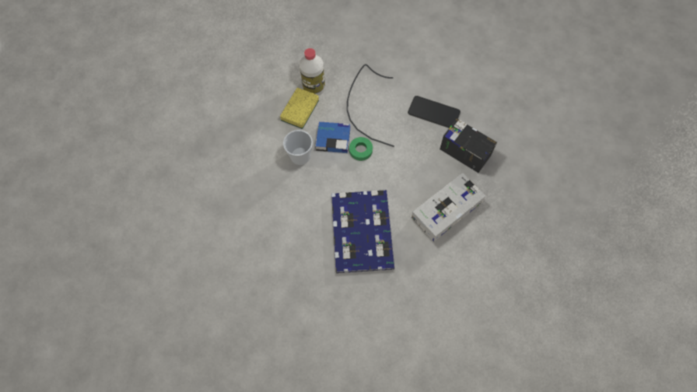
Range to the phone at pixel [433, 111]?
1.57 metres.
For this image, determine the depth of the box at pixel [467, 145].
1.44 metres.
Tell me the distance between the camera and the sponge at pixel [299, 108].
1.56 metres.
